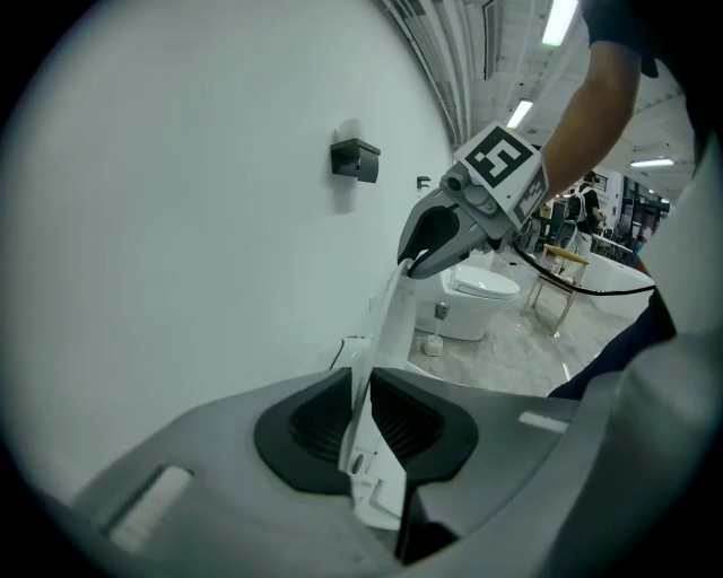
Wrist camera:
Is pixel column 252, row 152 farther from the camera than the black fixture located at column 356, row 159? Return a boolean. False
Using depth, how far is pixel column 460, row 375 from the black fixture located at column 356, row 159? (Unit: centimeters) ~118.9 centimeters
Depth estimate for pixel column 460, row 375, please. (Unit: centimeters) ~86.8 centimeters
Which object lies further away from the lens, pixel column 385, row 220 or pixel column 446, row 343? Pixel column 446, row 343
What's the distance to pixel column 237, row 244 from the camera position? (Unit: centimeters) ~33.7 centimeters
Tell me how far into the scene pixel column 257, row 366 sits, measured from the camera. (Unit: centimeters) ~42.7 centimeters
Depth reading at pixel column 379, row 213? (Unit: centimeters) ~86.7 centimeters
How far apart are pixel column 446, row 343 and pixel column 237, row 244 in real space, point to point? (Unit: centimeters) ~127.0 centimeters
